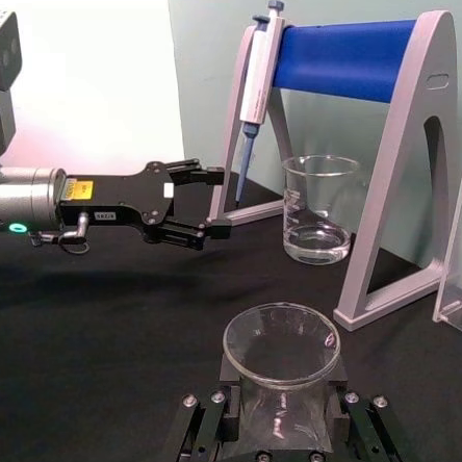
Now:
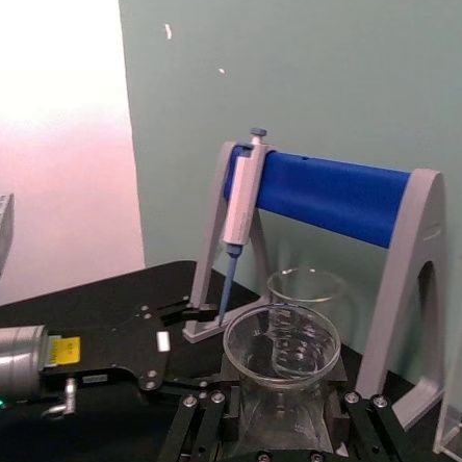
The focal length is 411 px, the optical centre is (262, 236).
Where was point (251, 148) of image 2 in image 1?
[267, 21]
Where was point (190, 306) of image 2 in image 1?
[199, 167]
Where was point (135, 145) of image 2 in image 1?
[176, 59]
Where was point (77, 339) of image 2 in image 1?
[91, 182]
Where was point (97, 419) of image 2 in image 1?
[120, 277]
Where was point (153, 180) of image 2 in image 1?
[192, 94]
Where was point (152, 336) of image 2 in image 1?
[159, 186]
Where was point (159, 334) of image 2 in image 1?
[166, 184]
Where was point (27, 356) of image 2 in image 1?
[44, 187]
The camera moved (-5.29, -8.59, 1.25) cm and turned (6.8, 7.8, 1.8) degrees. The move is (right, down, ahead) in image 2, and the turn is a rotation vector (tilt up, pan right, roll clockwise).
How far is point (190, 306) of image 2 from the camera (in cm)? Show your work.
Same point in image 1: (199, 167)
Lens distortion: small
With the camera's turn undone = (199, 167) rotated by (-6.8, -7.8, -1.8) degrees = (140, 218)
Parallax in y = 218 − 306 = -88 px
Pixels from centre = 218 − 236 = -18 px
Depth = (focal length × move down − pixels from centre × move ahead) / parallax = (411 × (-8.59) − (-18) × 1.25) / (-88) = (-3530.49 − (-22.5)) / (-88) = -3507.99 / (-88) = 39.9 cm
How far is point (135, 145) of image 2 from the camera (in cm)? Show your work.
Same point in image 1: (176, 59)
Lens distortion: small
With the camera's turn undone = (176, 59) rotated by (-6.8, -7.8, -1.8) degrees = (116, 112)
Parallax in y = 112 − 145 = -33 px
Pixels from centre = 112 − 236 = -124 px
Depth = (focal length × move down − pixels from centre × move ahead) / parallax = (411 × (-8.59) − (-124) × 1.25) / (-33) = (-3530.49 − (-155)) / (-33) = -3375.49 / (-33) = 102.3 cm
